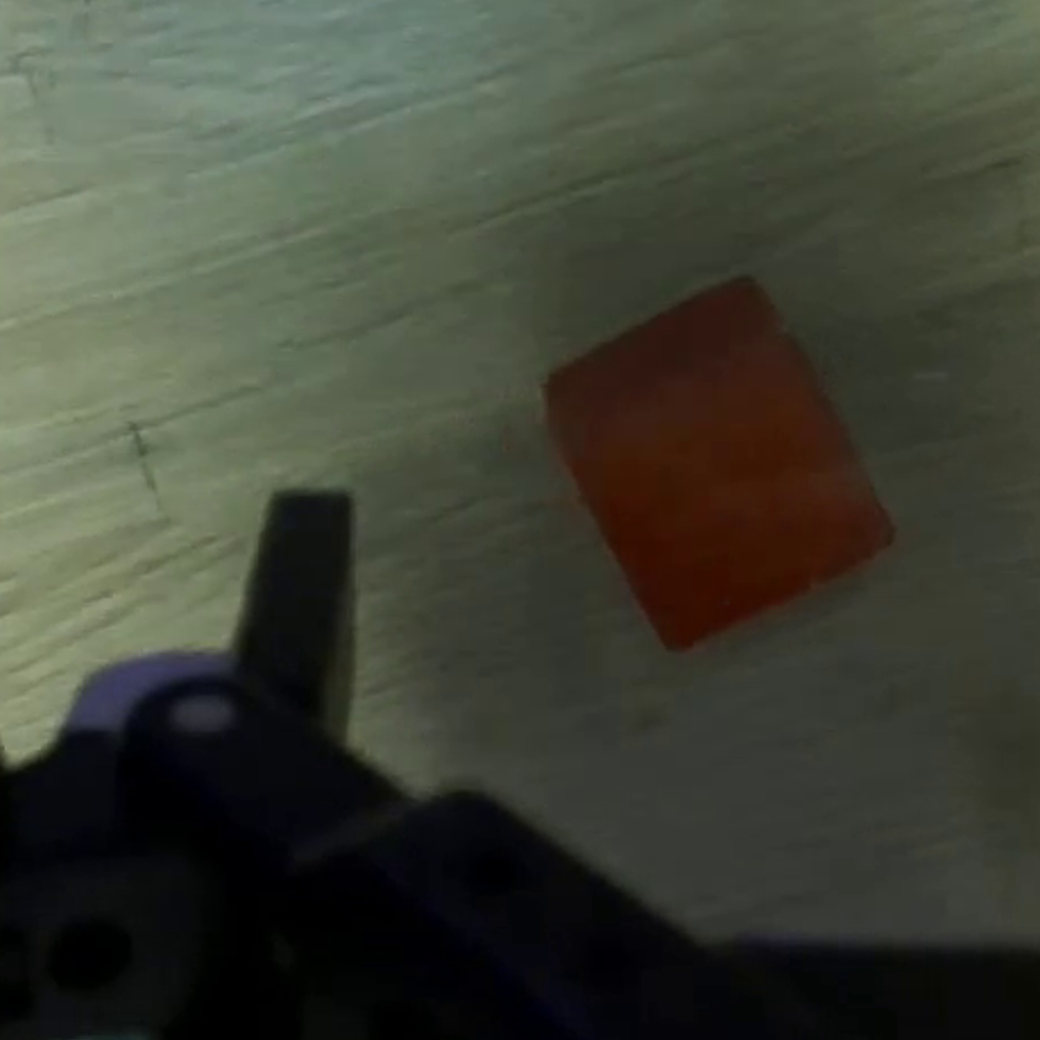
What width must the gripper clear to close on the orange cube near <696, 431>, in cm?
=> About 3.7cm.
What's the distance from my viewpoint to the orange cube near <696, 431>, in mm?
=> About 237mm.
